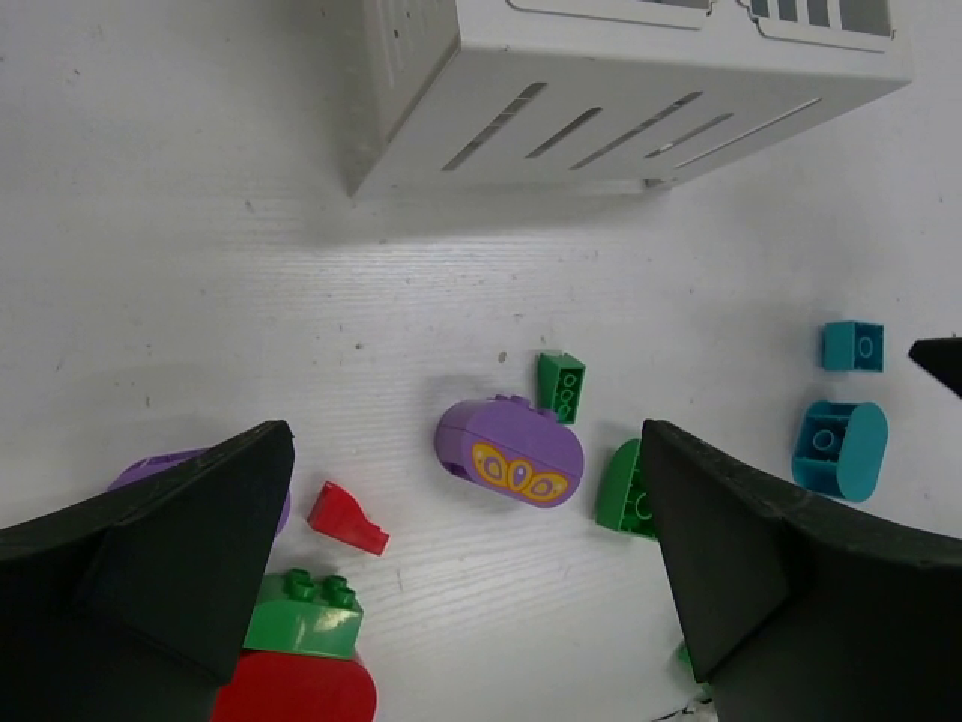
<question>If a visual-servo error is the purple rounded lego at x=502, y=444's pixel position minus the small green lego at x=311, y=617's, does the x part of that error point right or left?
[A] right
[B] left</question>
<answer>[A] right</answer>
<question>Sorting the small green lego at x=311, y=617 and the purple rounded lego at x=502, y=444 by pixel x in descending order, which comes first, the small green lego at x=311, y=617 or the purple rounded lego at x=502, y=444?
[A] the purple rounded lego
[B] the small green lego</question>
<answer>[A] the purple rounded lego</answer>
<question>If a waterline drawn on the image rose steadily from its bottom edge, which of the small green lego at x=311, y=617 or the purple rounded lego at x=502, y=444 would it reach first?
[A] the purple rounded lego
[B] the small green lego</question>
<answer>[B] the small green lego</answer>
